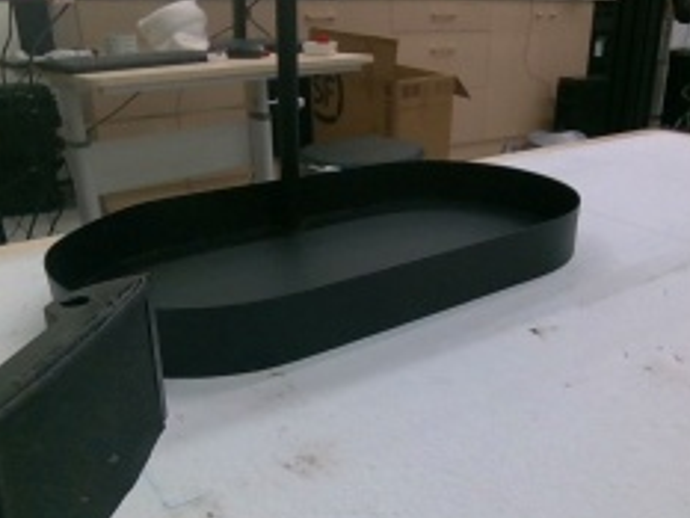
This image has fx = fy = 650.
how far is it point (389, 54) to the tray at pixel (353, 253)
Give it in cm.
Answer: Approximately 202.7 cm.
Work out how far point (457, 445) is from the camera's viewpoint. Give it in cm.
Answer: It's roughly 21.2 cm from the lens.
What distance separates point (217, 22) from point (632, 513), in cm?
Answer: Around 214.8 cm, point to point.
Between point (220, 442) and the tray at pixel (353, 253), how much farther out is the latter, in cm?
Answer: It's 15.7 cm farther away.
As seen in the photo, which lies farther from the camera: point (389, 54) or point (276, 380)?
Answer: I'd go with point (389, 54).
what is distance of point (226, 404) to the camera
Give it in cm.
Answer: Somewhere near 23.9 cm.
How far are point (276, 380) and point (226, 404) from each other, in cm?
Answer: My estimate is 2.3 cm.
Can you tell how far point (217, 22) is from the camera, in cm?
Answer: Its depth is about 209.9 cm.
